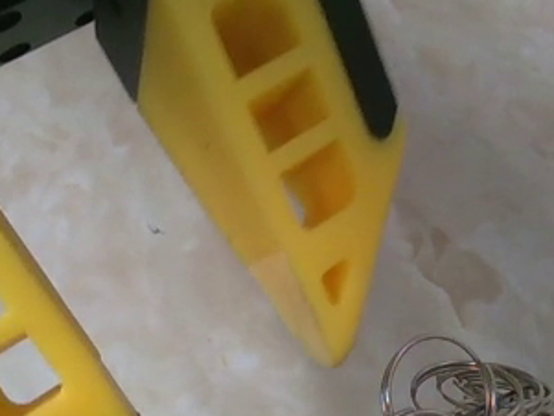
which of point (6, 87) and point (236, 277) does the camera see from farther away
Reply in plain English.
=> Looking at point (6, 87) and point (236, 277), the one further back is point (6, 87).
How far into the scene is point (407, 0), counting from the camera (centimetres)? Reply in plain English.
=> The z-distance from the camera to point (407, 0) is 37.8 cm.
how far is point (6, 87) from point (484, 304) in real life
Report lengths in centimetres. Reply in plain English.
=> Measured point to point, point (484, 304) and point (6, 87) are 24.0 cm apart.
